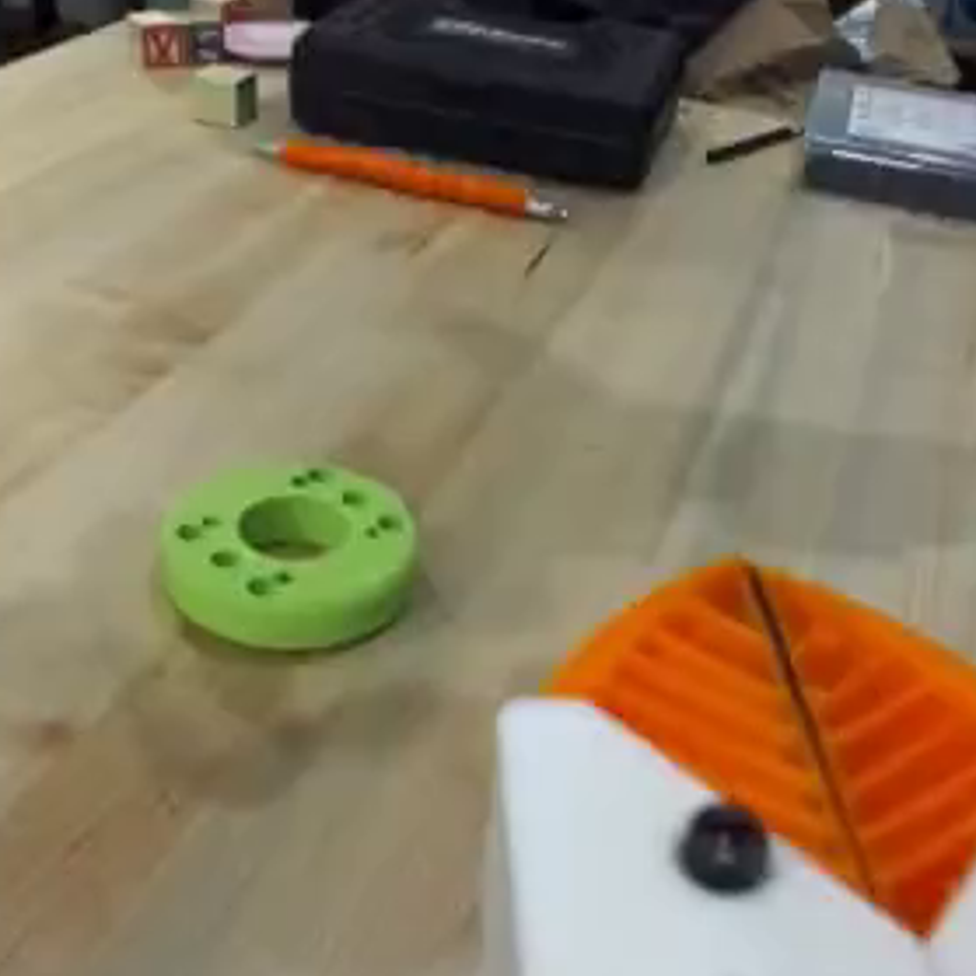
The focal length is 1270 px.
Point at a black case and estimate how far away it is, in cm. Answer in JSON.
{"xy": [428, 75], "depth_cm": 77.3}
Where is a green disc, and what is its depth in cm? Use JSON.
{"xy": [288, 540], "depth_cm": 45.7}
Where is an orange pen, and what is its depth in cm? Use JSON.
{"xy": [358, 162], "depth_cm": 75.8}
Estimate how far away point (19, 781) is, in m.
0.36
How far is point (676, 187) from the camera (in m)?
0.80
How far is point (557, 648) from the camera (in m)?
0.43
